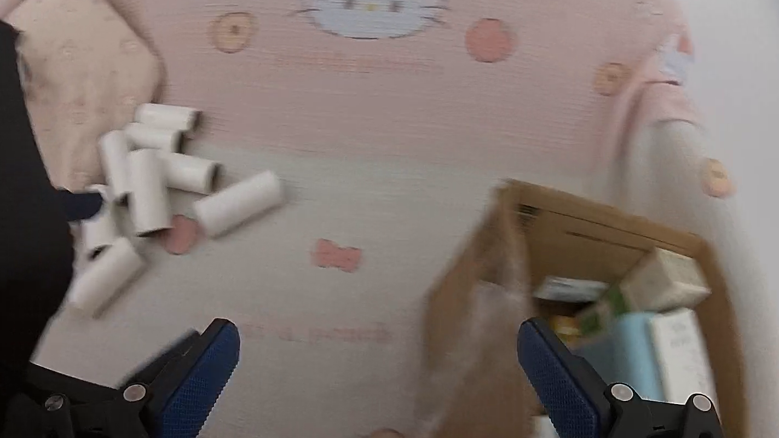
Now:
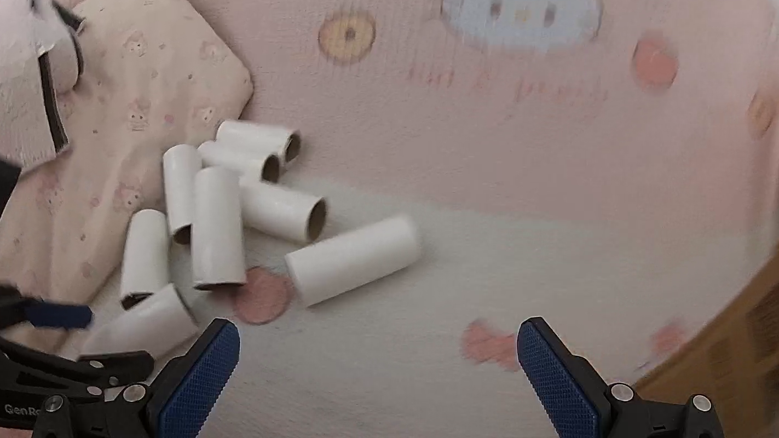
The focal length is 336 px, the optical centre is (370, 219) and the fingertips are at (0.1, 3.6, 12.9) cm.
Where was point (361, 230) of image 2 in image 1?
[242, 182]
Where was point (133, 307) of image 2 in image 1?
[99, 257]
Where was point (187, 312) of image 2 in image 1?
[136, 253]
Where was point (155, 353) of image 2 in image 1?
[116, 285]
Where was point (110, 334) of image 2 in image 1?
[88, 280]
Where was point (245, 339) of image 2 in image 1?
[172, 264]
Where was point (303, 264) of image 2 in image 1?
[206, 210]
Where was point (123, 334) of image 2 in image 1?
[96, 278]
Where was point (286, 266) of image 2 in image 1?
[195, 212]
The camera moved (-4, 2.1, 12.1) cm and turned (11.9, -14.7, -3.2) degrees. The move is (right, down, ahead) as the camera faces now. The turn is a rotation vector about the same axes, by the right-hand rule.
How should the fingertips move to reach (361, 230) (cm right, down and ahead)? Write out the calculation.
In image 1: (242, 182)
Lens distortion: too large to triangulate
Depth ≈ 26.9 cm
Right of the camera = (x − centre x) × depth ÷ focal length = (361 − 370) × 26.9 ÷ 336 = -0.7 cm
Down from the camera = (y − centre y) × depth ÷ focal length = (230 − 219) × 26.9 ÷ 336 = 0.9 cm
Offset = (right, down, depth) − fingertips = (-0.7, 0.9, 26.9) − (0.1, 3.6, 12.9) = (-0.8, -2.7, 14.0) cm
Is that point where the fingertips would close? no
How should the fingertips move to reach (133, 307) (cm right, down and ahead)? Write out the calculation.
In image 1: (99, 257)
Lens distortion: too large to triangulate
Depth ≈ 21.3 cm
Right of the camera ≈ -19.1 cm
Down from the camera ≈ 7.1 cm
Offset = (right, down, depth) − fingertips = (-19.1, 7.1, 21.3) − (0.1, 3.6, 12.9) = (-19.2, 3.5, 8.4) cm
Is that point where the fingertips would close? no
